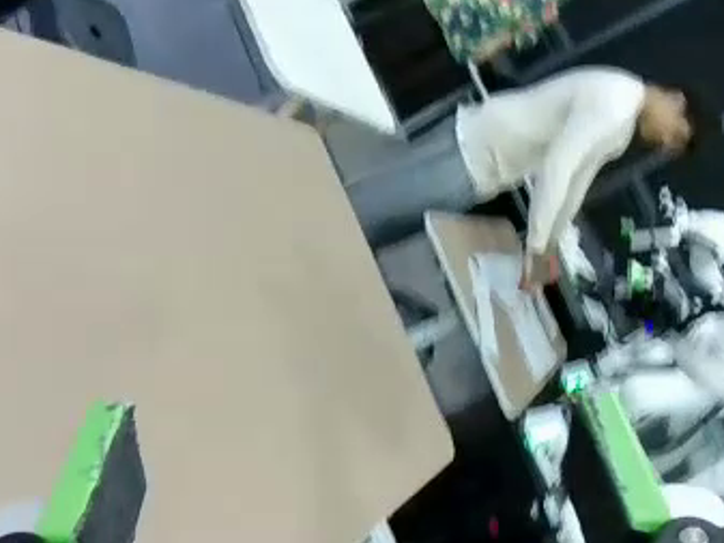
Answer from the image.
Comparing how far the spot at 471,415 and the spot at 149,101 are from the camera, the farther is the spot at 471,415.
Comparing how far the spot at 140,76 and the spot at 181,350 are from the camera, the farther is the spot at 140,76.
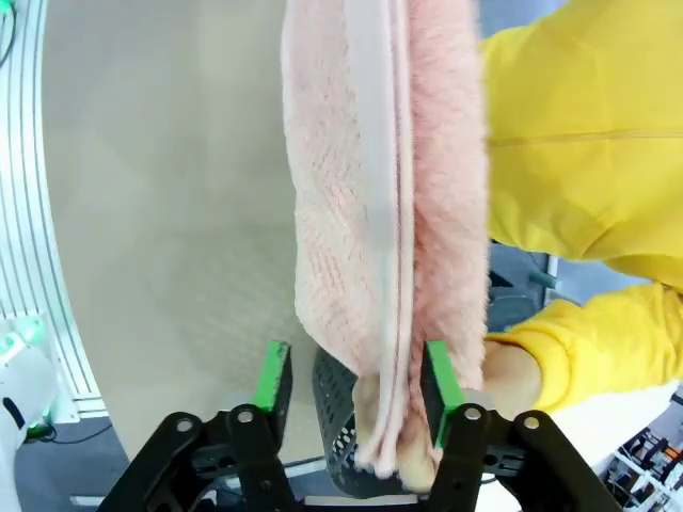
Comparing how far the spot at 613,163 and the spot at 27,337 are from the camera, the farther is the spot at 27,337.
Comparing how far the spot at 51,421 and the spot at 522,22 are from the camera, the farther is the spot at 522,22.
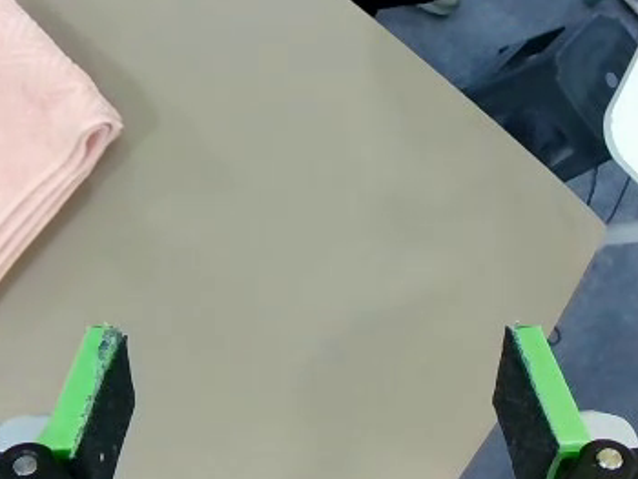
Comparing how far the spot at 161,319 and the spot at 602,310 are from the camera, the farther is the spot at 602,310.
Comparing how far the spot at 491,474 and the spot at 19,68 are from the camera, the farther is the spot at 491,474.
